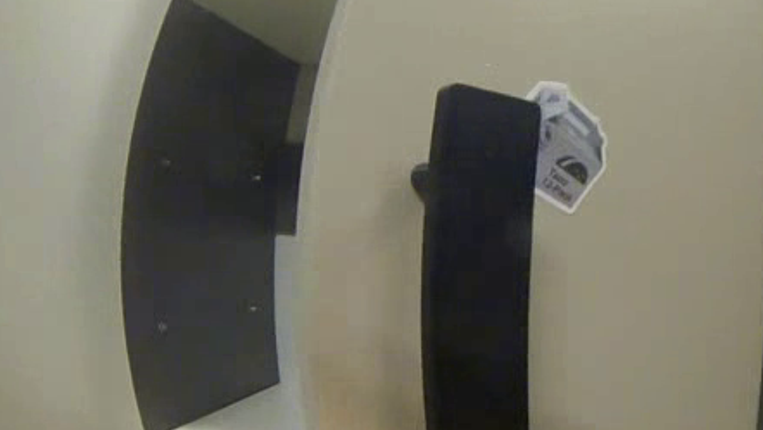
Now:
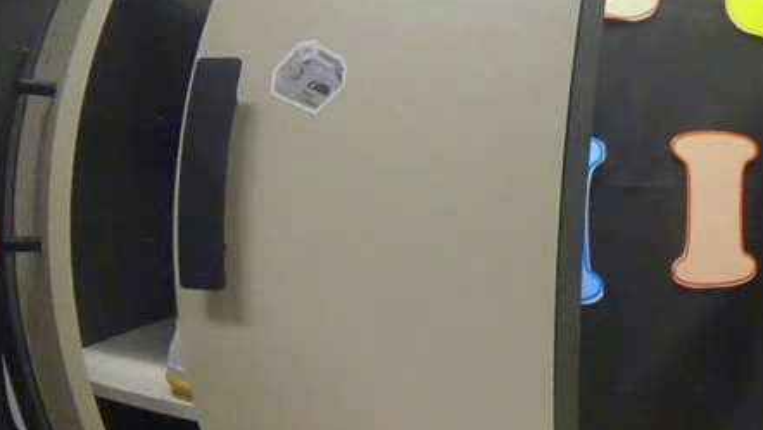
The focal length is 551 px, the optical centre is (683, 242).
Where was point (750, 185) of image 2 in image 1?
out of view
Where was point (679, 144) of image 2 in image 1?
out of view
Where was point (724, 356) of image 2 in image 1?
out of view
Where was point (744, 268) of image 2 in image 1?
out of view
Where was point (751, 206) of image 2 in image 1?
out of view
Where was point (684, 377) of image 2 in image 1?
out of view
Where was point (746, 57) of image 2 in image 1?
out of view
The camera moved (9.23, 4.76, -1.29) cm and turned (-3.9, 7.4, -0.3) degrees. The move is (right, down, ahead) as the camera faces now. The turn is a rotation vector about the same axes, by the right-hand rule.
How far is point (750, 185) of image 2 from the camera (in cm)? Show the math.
Same point in image 1: out of view, so can't triangulate
Depth ≈ 108.0 cm
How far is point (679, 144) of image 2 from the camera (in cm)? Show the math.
Same point in image 1: out of view, so can't triangulate
Depth ≈ 102.8 cm
